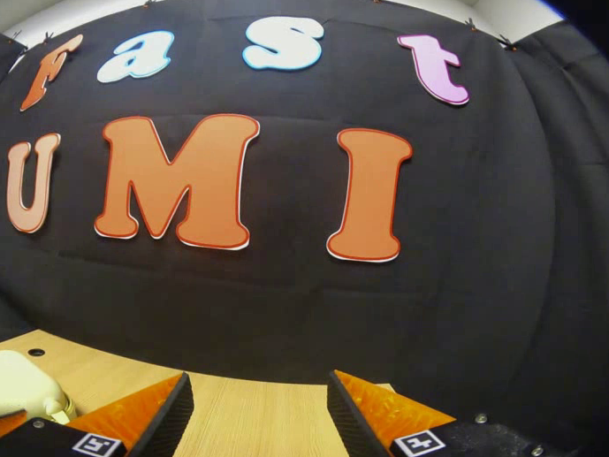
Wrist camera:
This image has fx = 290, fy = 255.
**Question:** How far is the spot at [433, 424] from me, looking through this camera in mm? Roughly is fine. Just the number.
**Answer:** 77

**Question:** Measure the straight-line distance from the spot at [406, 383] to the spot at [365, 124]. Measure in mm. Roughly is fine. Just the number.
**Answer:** 703

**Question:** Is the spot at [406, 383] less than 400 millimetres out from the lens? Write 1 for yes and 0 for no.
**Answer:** 0

